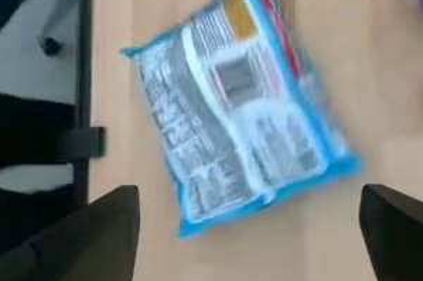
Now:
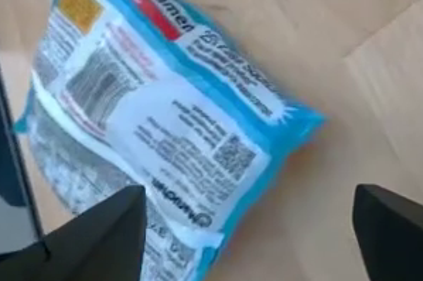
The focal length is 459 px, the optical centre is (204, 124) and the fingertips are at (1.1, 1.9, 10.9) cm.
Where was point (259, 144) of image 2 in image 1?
[323, 161]
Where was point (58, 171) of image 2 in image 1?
[168, 107]
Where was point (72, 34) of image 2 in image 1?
[228, 34]
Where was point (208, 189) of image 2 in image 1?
[283, 169]
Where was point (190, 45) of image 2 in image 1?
[305, 88]
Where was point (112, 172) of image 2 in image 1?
[217, 130]
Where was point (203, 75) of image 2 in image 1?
[307, 109]
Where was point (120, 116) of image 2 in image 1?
[251, 109]
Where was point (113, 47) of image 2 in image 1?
[258, 62]
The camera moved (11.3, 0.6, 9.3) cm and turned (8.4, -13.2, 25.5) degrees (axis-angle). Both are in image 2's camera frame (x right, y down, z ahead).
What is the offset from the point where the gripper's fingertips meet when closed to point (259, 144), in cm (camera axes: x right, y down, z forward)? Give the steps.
Match in image 1: (323, 161)
Lens distortion: small
With the camera's turn undone = (323, 161) rotated by (-8.4, 13.2, -25.5) degrees = (465, 148)
Disparity in x = 465 - 259 = 206 px
Pixels from centre = 465 - 204 = 261 px
Depth = (focal length × move right - pixels from centre × move ahead) / disparity = (459 × 11.3 - 261 × 9.3) / 206 = (5186.7 - 2427.3) / 206 = 2759.4 / 206 = 13.4 cm
Right of the camera = (x - centre x) × depth / focal length = (259 - 204) × 13.4 / 459 = 1.6 cm
Down from the camera = (y - centre y) × depth / focal length = (144 - 124) × 13.4 / 459 = 0.6 cm
From the fingertips = (right, down, depth) - fingertips = (1.6, 0.6, 13.4) - (1.1, 1.9, 10.9) = (0.5, -1.3, 2.5) cm
Between the fingers? no
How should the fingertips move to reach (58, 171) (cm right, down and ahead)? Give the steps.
Match in image 1: (168, 107)
Lens distortion: small
With the camera's turn undone = (168, 107) rotated by (-8.4, 13.2, -25.5) degrees = (282, 167)
Disparity in x = 282 - 58 = 224 px
Pixels from centre = 282 - 204 = 78 px
Depth = (focal length × move right - pixels from centre × move ahead) / disparity = (459 × 11.3 - 78 × 9.3) / 224 = (5186.7 - 725.4) / 224 = 4461.3 / 224 = 19.9 cm
Right of the camera = (x - centre x) × depth / focal length = (58 - 204) × 19.9 / 459 = -6.3 cm
Down from the camera = (y - centre y) × depth / focal length = (171 - 124) × 19.9 / 459 = 2.0 cm
From the fingertips = (right, down, depth) - fingertips = (-6.3, 2.0, 19.9) - (1.1, 1.9, 10.9) = (-7.4, 0.1, 9.0) cm
Between the fingers? no
